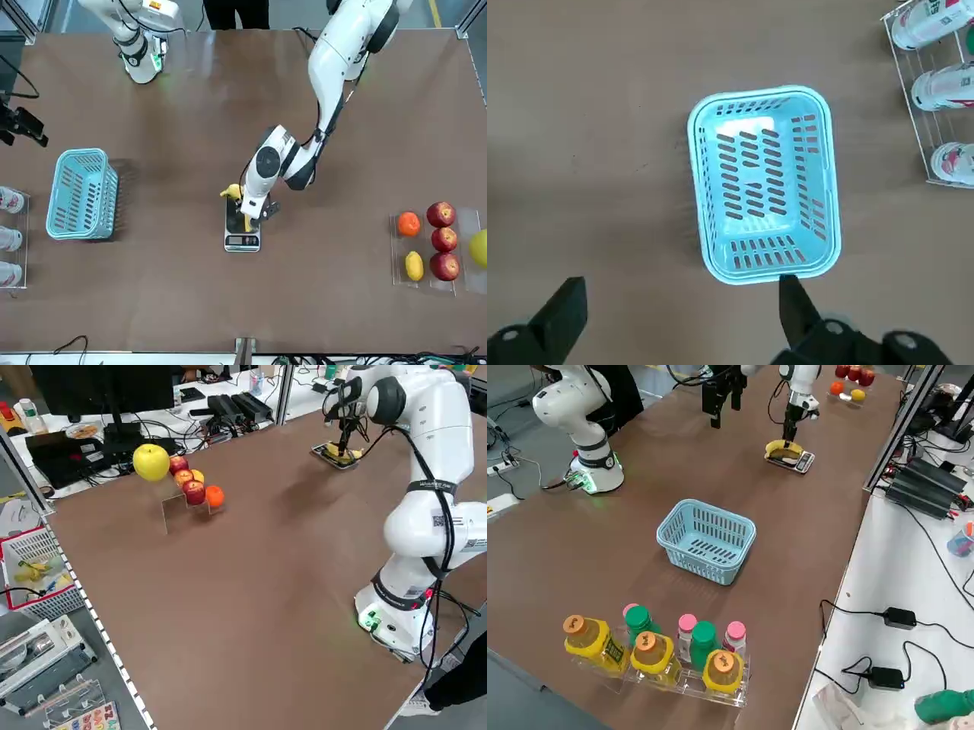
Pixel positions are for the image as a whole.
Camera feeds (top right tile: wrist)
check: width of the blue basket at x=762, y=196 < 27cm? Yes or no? Yes.
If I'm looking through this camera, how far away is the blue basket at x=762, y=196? 0.612m.
